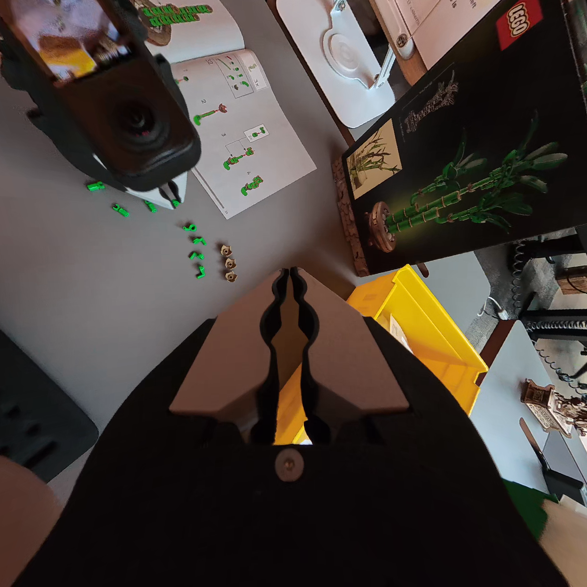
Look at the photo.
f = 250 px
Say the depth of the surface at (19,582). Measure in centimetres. 4.0
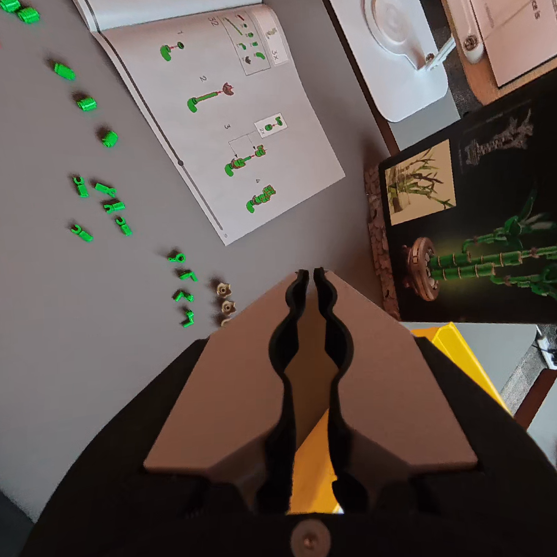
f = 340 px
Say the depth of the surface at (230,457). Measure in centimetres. 6.5
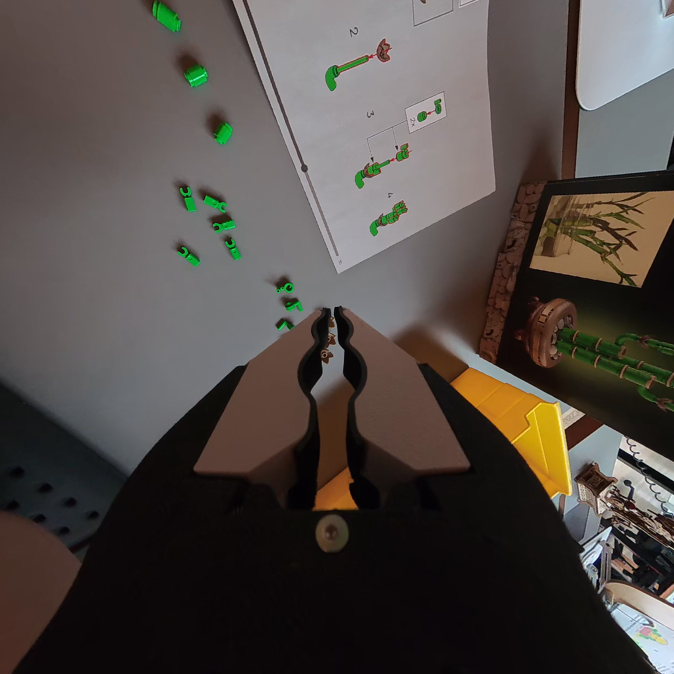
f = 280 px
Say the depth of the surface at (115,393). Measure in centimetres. 21.5
